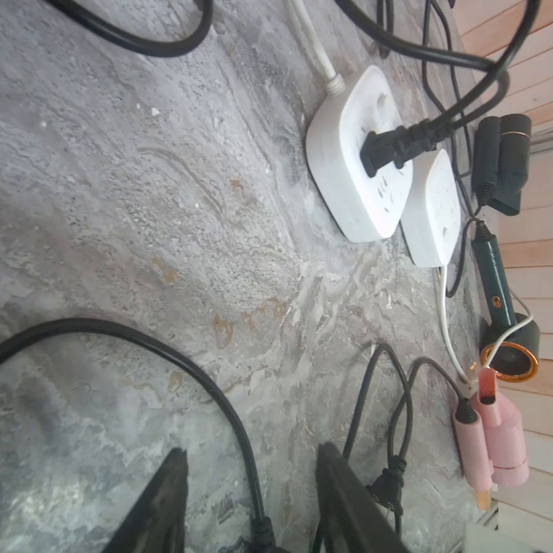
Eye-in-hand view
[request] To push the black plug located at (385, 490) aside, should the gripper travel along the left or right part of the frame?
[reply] Right.
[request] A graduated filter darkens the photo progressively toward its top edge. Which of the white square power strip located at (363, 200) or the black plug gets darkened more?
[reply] The white square power strip.
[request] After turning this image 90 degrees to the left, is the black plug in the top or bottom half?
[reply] Top.
